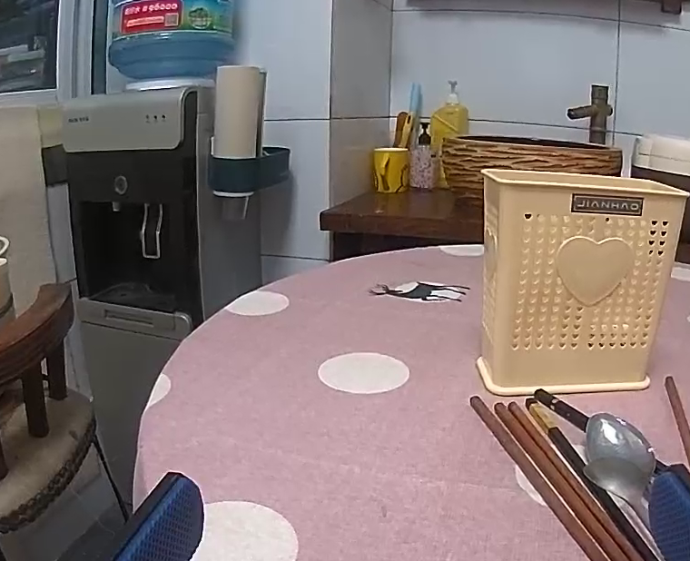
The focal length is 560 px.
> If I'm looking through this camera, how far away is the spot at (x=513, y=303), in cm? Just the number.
36.5
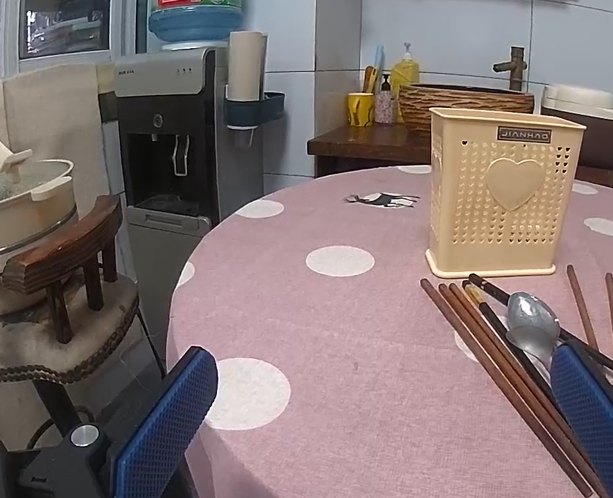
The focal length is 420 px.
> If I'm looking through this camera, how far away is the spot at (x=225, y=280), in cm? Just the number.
40.1
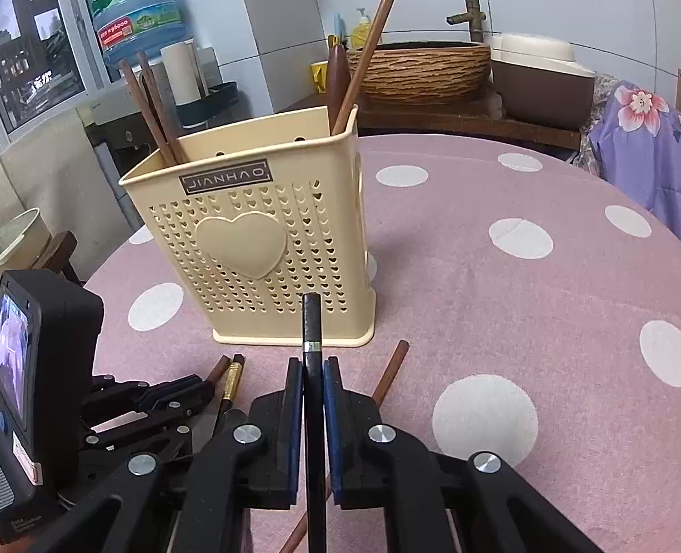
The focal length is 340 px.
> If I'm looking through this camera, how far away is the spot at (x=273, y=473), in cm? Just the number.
6.7
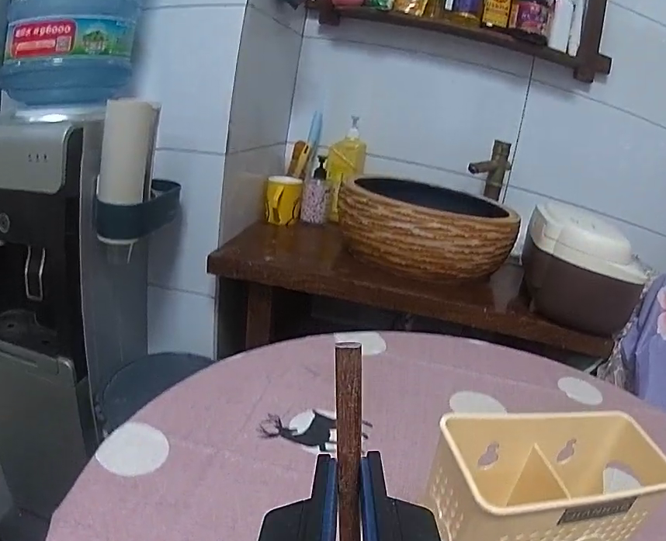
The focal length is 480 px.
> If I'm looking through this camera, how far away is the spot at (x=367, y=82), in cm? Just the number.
116.8
